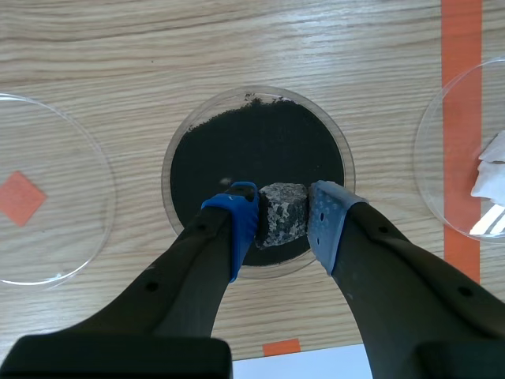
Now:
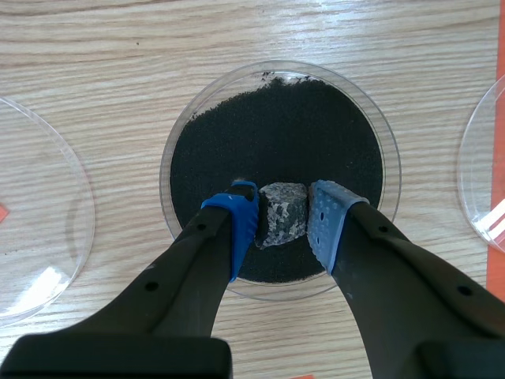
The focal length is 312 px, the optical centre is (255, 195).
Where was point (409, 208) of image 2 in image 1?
[375, 193]
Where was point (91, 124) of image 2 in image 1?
[114, 125]
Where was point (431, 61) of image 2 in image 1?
[387, 72]
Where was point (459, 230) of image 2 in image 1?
[418, 211]
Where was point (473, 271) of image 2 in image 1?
[432, 247]
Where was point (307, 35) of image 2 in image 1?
[286, 53]
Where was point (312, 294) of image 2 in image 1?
[296, 267]
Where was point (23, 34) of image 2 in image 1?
[63, 56]
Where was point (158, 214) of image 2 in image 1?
[167, 198]
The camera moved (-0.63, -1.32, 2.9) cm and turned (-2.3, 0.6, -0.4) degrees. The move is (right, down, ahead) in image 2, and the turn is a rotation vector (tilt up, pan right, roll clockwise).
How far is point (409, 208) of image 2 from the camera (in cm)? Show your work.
In image 1: (375, 193)
Lens distortion: small
With the camera's turn undone = (375, 193) rotated by (2.3, -0.6, 0.4) degrees = (371, 181)
Parallax in x = 371 - 409 = -38 px
Pixels from centre = 371 - 255 = 116 px
Depth = (focal length * move right - pixels from centre * move ahead) / parallax = (312 * (-0.63) - 116 * 2.9) / (-38) = (-196.56 - 336.4) / (-38) = -532.96 / (-38) = 14.0 cm
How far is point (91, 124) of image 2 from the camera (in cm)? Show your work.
In image 1: (114, 125)
Lens distortion: small
With the camera's turn undone = (114, 125) rotated by (2.3, -0.6, 0.4) degrees = (109, 110)
Parallax in x = 109 - 91 = 18 px
Pixels from centre = 109 - 255 = -146 px
Depth = (focal length * move right - pixels from centre * move ahead) / parallax = (312 * (-0.63) - (-146) * 2.9) / 18 = (-196.56 - (-423.4)) / 18 = 226.84 / 18 = 12.6 cm
